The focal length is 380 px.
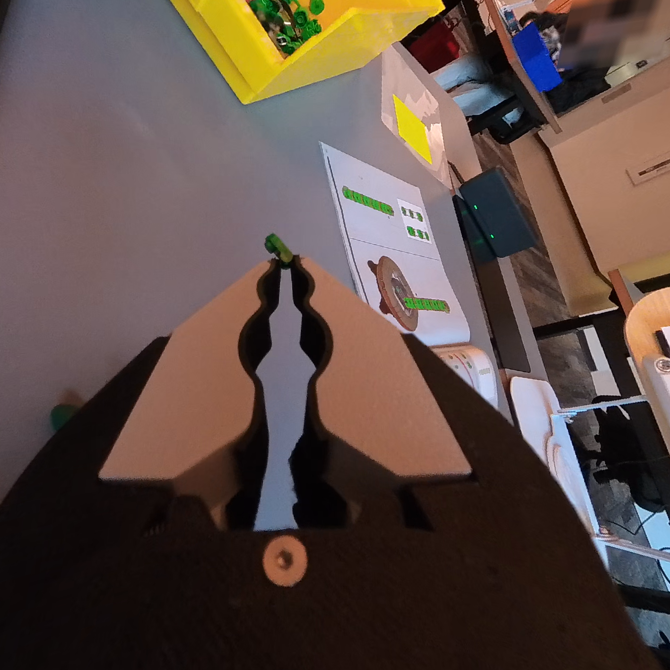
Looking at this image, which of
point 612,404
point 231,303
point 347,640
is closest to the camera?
point 347,640

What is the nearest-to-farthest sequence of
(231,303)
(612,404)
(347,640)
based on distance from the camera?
(347,640)
(231,303)
(612,404)

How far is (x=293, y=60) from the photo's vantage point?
0.220 metres

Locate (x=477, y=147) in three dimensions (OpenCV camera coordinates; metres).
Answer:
(1.343, -1.859, 3.733)

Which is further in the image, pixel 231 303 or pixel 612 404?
pixel 612 404

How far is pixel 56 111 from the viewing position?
0.526ft

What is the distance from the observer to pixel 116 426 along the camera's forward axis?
7.0 centimetres

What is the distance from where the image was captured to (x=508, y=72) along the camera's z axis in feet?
6.495

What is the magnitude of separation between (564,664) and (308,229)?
0.269m

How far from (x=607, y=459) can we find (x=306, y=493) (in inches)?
102.36

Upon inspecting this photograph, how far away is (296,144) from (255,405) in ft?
0.941

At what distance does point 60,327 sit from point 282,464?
0.427 feet

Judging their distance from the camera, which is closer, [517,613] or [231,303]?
[517,613]

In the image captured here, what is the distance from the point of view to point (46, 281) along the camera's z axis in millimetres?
144

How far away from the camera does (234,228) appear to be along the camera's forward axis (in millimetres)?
229

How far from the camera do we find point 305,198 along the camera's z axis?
29.2cm

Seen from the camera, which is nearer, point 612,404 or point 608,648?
point 608,648

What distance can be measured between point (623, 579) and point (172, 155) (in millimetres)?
3810

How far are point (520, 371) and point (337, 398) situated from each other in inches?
20.35

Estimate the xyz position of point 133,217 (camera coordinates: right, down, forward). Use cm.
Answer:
(-10.6, -6.1, 17.9)

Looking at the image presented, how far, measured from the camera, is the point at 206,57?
0.812 feet

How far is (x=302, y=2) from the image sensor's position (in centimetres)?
37.4

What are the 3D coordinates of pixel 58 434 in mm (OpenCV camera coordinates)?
(-52, 18, 68)
